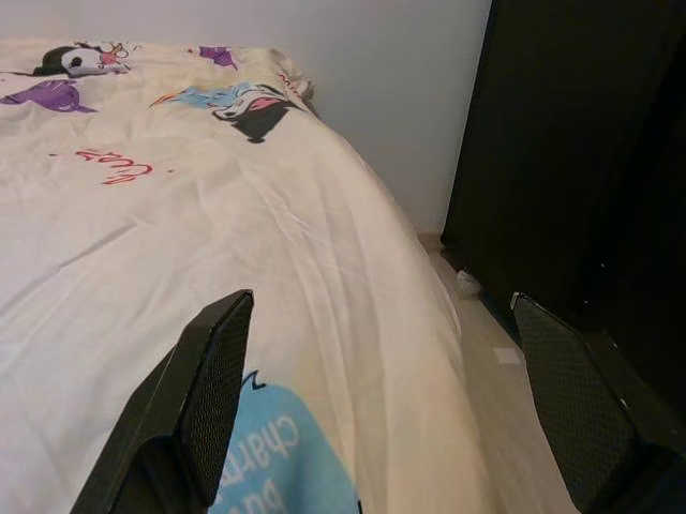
Where along the depth axis is the spot at (77, 171), counting from the camera, in cm? Just the number. 34.2
I want to know how far the duvet @ (215, 236) is from the camera. Measure in cm. Just the number. 26.4
Report the depth value at the spot at (319, 412). Measure in cm. Just the number. 19.0
